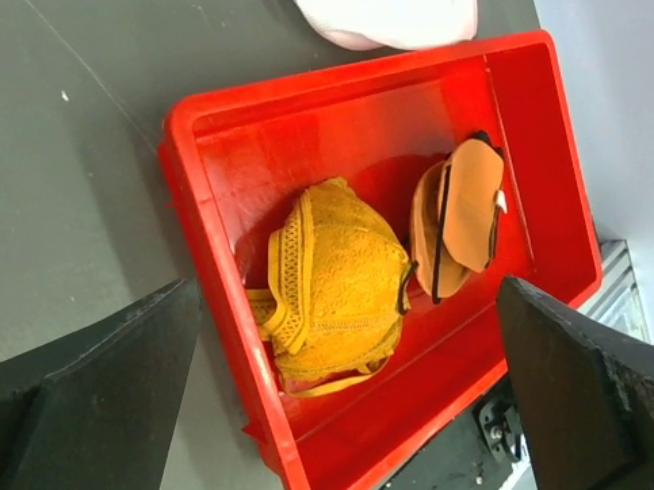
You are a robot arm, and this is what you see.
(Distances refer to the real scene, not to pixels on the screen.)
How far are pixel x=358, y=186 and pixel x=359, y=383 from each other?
~17.6 centimetres.

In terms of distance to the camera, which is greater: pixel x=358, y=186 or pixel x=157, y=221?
Pixel x=358, y=186.

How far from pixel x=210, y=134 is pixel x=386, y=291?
~18.0 centimetres.

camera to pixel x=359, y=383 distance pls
~47.3 centimetres.

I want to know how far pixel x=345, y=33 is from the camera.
~42.2 centimetres.

